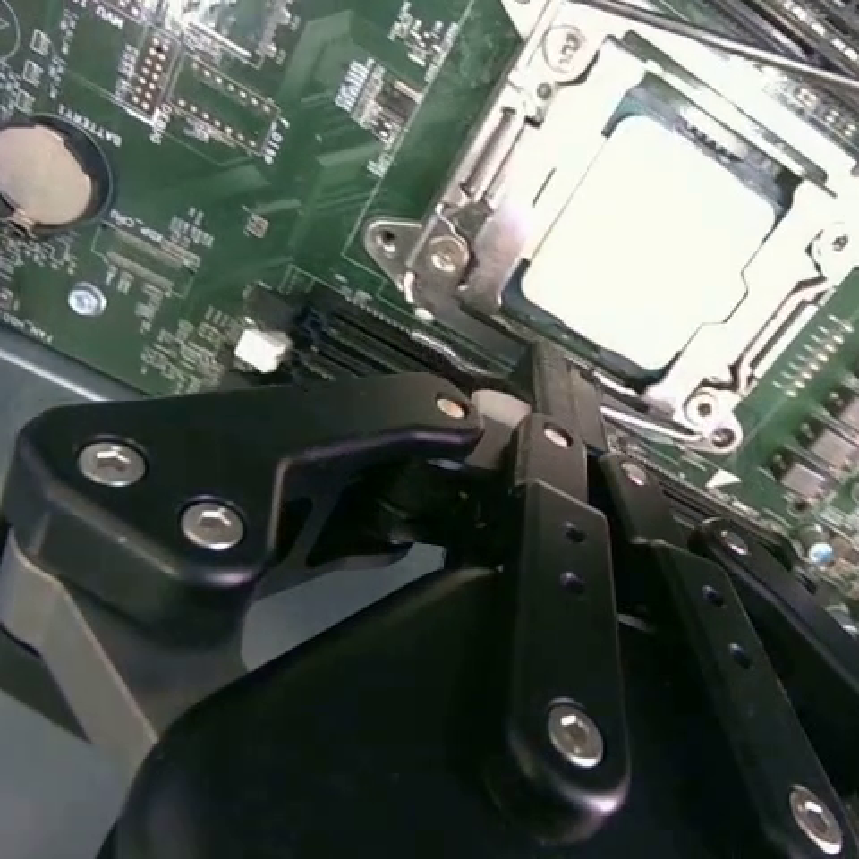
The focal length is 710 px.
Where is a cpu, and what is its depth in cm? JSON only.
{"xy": [645, 235], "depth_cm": 14.8}
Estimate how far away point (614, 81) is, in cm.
13.6
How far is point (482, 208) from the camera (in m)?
0.147
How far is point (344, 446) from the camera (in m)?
0.092
